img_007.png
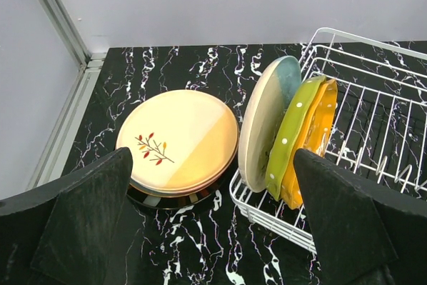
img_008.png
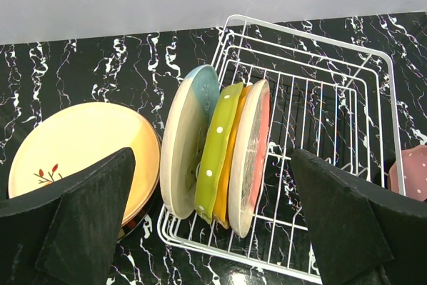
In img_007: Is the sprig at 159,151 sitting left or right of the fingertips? Left.
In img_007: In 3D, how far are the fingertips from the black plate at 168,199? About 321mm.
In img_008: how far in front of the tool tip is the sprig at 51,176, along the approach About 111mm.
